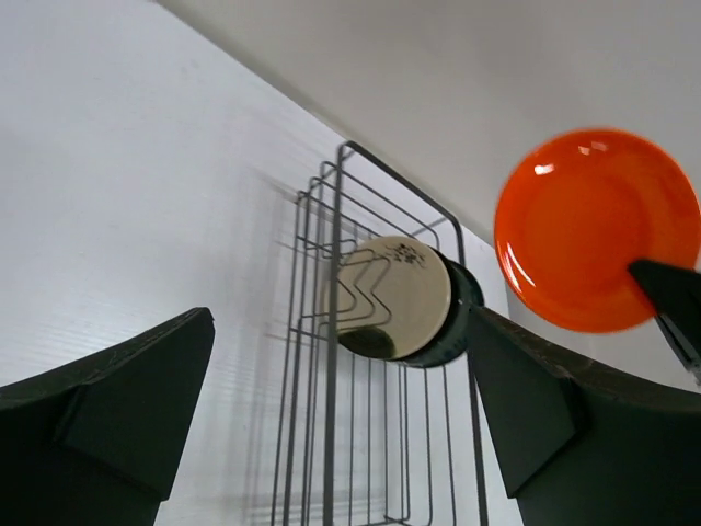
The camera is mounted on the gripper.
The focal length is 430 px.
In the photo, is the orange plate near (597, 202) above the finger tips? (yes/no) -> Yes.
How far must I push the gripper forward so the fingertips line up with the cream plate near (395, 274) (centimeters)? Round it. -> Roughly 23 centimeters ahead of the tips.
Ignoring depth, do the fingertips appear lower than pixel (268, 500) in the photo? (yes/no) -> No.
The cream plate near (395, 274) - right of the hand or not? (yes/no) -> Yes
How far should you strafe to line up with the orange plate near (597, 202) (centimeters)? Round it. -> Probably 19 centimeters to the right.
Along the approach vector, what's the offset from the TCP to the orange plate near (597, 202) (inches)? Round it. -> Around 6 inches forward.
